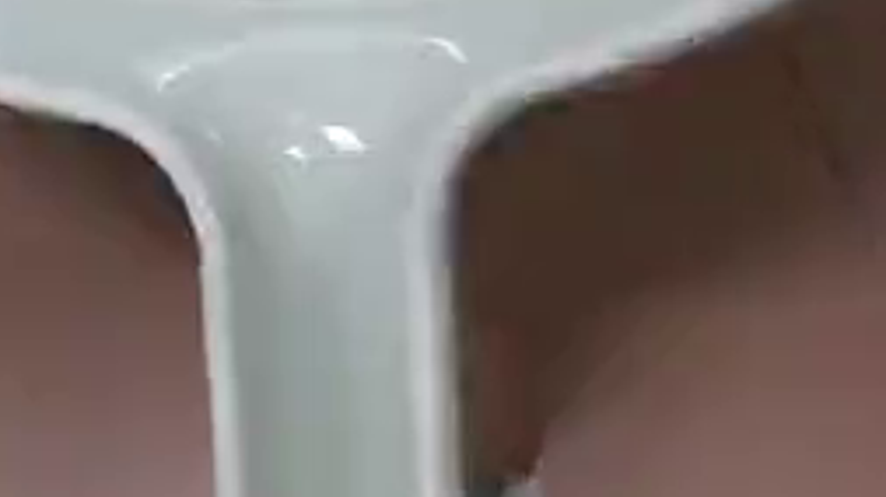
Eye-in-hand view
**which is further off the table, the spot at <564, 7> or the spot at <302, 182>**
The spot at <302, 182>

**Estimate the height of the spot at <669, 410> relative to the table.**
About 0.0 inches

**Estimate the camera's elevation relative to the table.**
About 8.8 inches

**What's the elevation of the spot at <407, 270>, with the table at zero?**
About 2.2 inches

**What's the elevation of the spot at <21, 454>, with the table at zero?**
About 0.0 inches

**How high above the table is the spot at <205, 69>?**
About 1.4 inches

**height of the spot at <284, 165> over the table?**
About 1.9 inches

